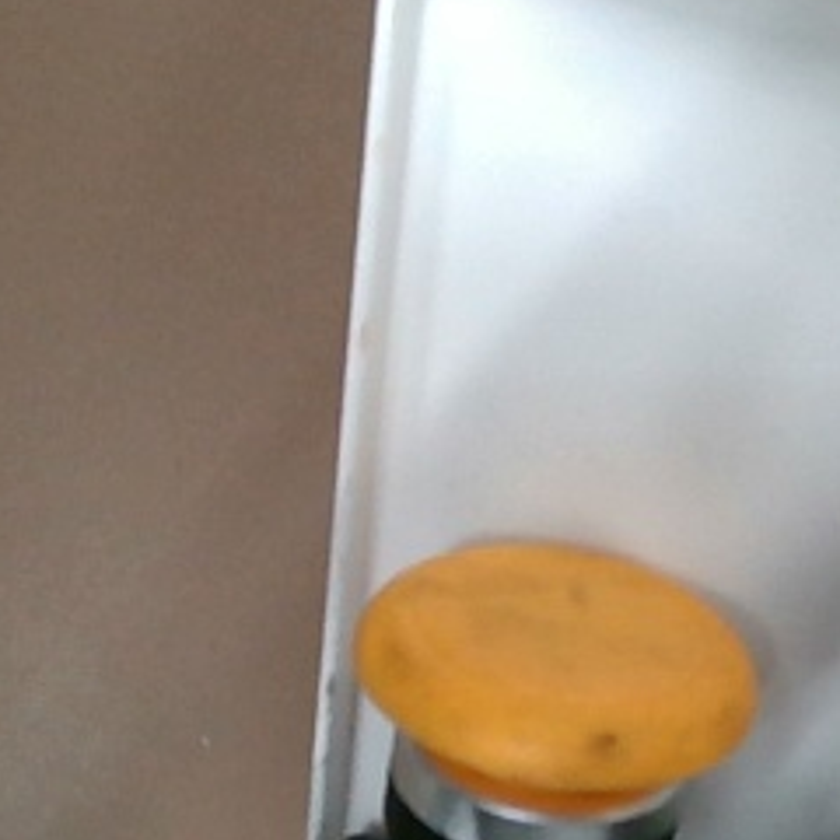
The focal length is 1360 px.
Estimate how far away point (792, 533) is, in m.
0.148
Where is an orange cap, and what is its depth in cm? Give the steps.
Location: (561, 680)
Edge pixels: (360, 638), (751, 716)
Size in pixels = √((751 - 360)² + (716 - 638)²) = 399 px
Physical size ≈ 4.0 cm
Distance from the camera = focal length · physical size / size in pixels = 1360 · 4.0 / 399 = 13.6 cm
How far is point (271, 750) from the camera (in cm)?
40.5
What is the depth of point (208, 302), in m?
0.367
